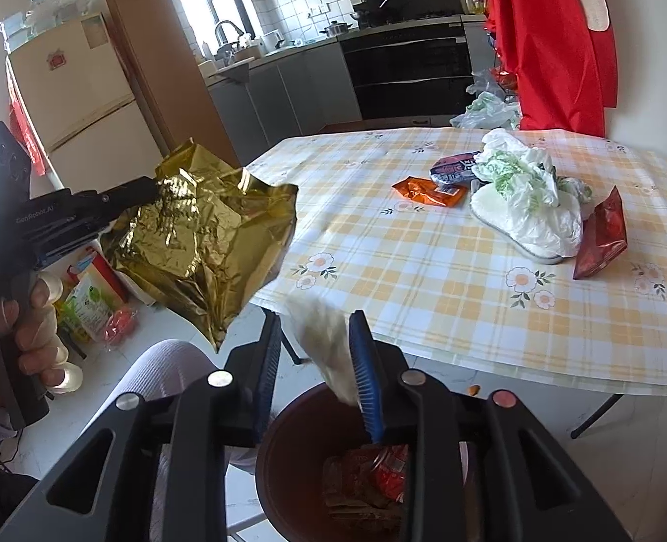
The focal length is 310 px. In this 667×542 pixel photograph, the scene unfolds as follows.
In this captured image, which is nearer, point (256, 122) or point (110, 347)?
point (110, 347)

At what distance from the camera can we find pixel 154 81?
956 millimetres

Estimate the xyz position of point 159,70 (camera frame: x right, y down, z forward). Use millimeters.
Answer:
(-748, -864, 955)

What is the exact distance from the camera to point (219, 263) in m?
0.170

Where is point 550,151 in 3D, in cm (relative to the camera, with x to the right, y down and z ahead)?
(45.3, -23.1, 47.5)

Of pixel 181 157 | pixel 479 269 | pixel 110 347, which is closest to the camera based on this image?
pixel 181 157

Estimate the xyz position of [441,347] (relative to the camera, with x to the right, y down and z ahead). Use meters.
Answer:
(0.106, 0.076, 0.281)

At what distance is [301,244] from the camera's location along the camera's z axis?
46.7cm

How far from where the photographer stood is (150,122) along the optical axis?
3.443ft

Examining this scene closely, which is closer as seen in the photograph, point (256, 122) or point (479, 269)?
point (479, 269)

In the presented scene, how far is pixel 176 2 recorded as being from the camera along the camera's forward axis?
1.359 meters

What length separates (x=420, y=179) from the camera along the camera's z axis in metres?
0.506

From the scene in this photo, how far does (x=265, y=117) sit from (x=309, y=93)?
56.8 centimetres

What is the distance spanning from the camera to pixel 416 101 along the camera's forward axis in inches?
73.34

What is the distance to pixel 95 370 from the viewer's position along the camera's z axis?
3.441 feet

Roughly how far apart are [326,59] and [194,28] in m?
1.127

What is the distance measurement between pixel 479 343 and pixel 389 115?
216.7 cm

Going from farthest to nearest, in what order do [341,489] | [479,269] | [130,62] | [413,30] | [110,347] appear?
[413,30] → [110,347] → [130,62] → [341,489] → [479,269]

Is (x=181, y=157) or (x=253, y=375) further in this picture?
(x=181, y=157)

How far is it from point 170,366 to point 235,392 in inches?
14.26

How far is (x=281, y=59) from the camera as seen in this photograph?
5.561 ft

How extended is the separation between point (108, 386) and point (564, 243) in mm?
1478

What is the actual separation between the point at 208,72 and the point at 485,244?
5.784ft
